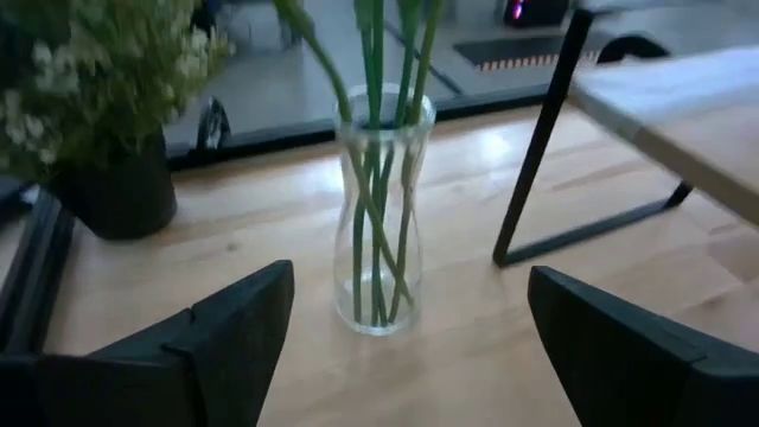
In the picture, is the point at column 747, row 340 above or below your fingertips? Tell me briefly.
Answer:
In the picture, the point at column 747, row 340 is below the fingertips.
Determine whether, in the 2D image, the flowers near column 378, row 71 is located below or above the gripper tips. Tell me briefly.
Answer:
In the 2D image, the flowers near column 378, row 71 is above the gripper tips.
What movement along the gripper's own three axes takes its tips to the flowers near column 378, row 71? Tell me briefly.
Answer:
Roughly 0.5in to the left, 2.3in up and 3.5in forward.
